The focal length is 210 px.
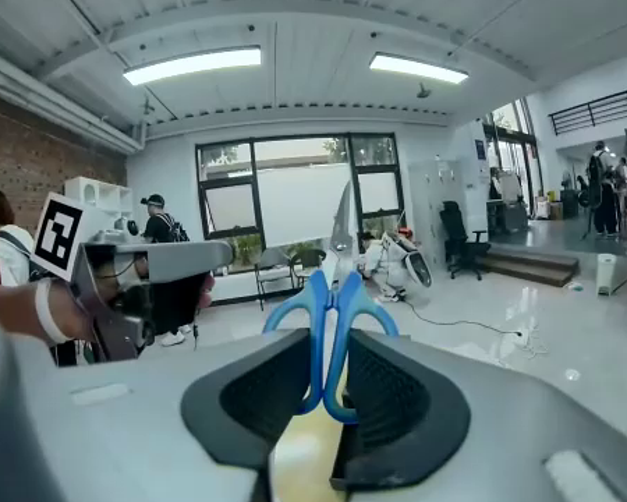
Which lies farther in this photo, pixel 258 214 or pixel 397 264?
pixel 258 214

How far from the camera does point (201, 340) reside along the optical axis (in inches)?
84.46

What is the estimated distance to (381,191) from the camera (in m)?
3.470

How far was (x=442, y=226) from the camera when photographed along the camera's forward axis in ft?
9.646

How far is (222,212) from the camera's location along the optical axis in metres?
3.191

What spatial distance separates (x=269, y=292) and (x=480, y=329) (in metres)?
2.675

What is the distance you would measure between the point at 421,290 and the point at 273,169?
9.290ft

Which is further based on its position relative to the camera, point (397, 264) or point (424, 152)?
point (424, 152)

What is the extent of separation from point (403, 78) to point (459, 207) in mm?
2082

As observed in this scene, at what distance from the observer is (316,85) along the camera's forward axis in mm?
2186

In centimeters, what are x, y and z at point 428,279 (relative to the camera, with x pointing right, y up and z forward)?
(125.5, -33.8, 210.8)

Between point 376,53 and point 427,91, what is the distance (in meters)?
0.966

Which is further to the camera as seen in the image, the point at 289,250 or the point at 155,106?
the point at 289,250

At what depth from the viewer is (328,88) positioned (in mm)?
2275

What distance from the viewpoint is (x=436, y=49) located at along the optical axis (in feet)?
4.569

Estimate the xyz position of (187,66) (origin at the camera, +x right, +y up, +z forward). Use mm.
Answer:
(-1036, 1408, 1143)

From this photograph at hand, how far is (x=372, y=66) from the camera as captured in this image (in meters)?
1.407

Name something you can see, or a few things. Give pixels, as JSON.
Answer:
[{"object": "scissors", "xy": [332, 313]}]
